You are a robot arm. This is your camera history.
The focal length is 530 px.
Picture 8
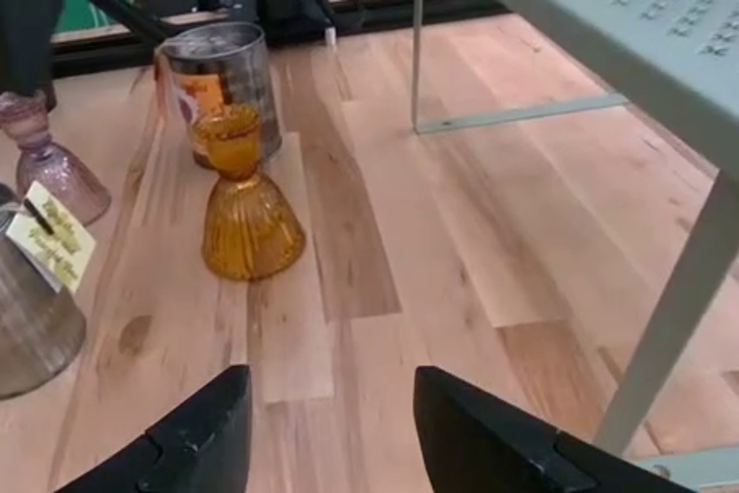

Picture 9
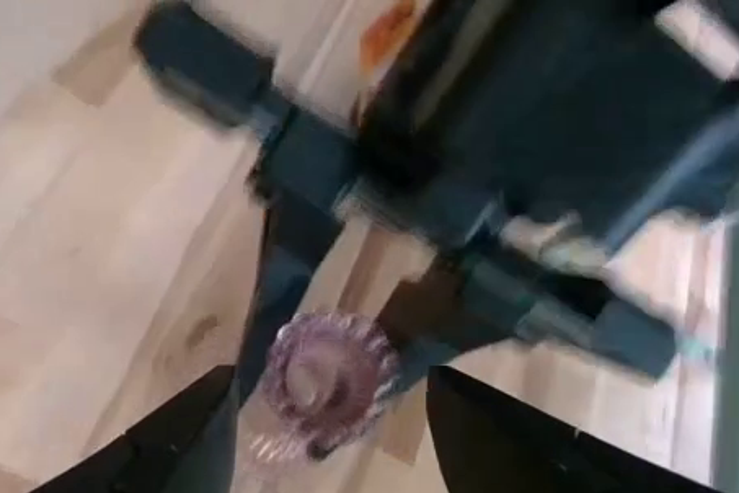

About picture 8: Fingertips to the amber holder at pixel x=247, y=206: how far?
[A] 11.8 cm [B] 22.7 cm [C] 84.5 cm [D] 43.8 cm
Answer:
[B]
